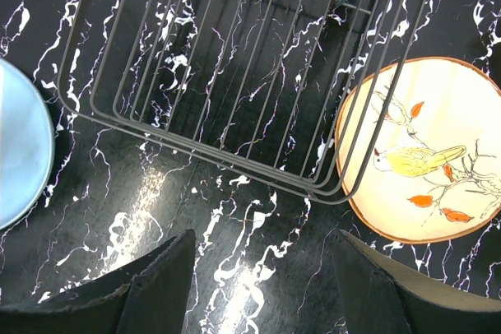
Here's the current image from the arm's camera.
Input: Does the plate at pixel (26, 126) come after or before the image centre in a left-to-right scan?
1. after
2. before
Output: 2. before
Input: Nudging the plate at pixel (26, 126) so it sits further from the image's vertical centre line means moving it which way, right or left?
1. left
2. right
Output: 1. left
